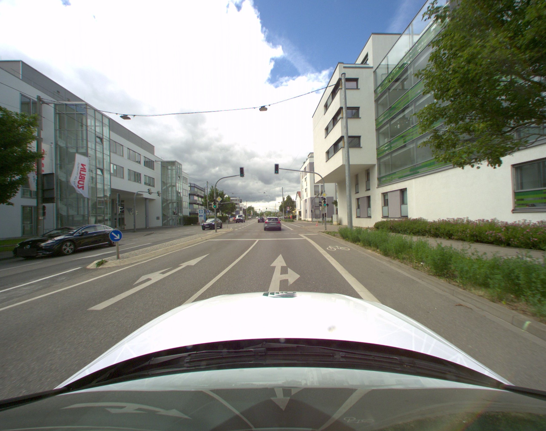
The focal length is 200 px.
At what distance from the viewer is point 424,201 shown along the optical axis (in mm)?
14155

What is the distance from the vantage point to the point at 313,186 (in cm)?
5039

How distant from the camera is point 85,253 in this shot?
1090cm

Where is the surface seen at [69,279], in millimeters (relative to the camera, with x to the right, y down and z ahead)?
(-5634, 1742, 5546)

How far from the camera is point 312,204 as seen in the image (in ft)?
165

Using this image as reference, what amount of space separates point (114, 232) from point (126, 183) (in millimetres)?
34973

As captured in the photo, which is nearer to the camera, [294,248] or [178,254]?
[178,254]

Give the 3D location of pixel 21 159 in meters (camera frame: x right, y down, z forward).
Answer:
(-14.40, -3.04, 11.53)

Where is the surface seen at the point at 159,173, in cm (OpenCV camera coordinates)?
(-2546, -863, 4422)

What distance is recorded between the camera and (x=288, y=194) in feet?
188

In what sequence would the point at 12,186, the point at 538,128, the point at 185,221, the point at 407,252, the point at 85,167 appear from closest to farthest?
the point at 538,128, the point at 407,252, the point at 12,186, the point at 85,167, the point at 185,221

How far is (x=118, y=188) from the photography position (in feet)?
108

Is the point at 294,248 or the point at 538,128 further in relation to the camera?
the point at 294,248

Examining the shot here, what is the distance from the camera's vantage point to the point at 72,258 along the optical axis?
9.30 m

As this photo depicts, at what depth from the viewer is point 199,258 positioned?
7731 mm

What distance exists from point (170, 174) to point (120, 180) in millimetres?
12810

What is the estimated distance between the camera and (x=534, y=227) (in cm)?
744

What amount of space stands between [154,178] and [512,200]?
5133cm

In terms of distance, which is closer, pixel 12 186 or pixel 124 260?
pixel 124 260

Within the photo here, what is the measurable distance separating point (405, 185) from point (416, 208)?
2.09m

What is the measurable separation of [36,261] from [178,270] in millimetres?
8860

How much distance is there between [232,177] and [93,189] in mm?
17522

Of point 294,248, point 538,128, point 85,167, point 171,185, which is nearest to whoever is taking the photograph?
point 538,128
